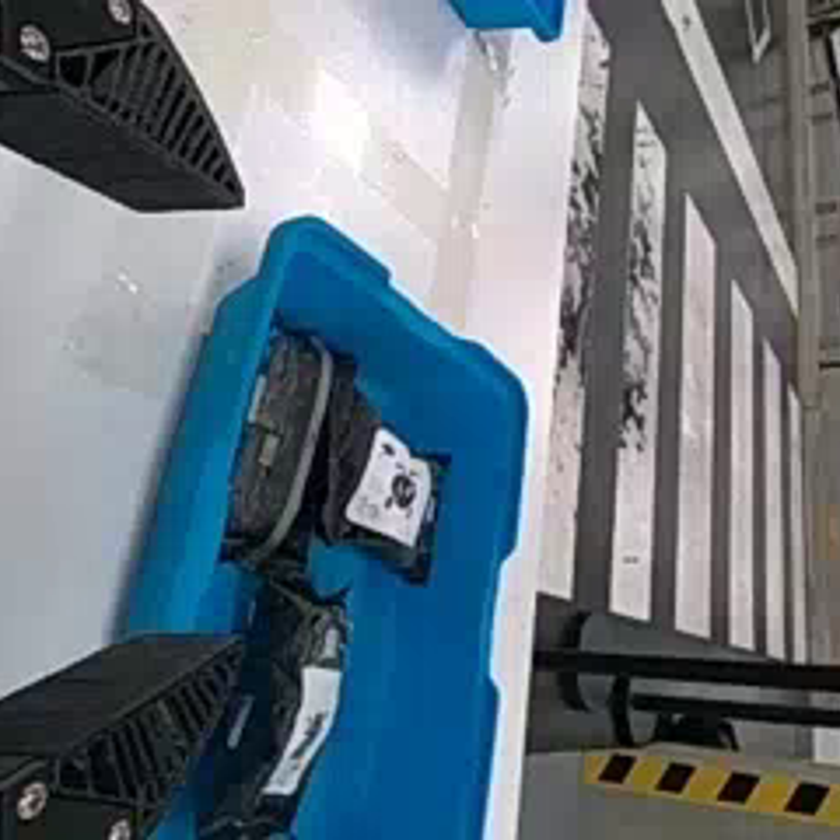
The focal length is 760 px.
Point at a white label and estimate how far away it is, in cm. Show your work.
Location: (390, 498)
Endpoints: (379, 530), (409, 455)
Size in pixels = √((409 - 379)² + (530 - 455)²) = 81 px
Real size ≈ 4.8 cm
Distance = focal length × real size / size in pixels = 760 × 4.8 / 81 = 45.0 cm
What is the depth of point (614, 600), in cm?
277.5
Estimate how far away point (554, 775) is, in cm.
224.4
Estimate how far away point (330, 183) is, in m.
0.492
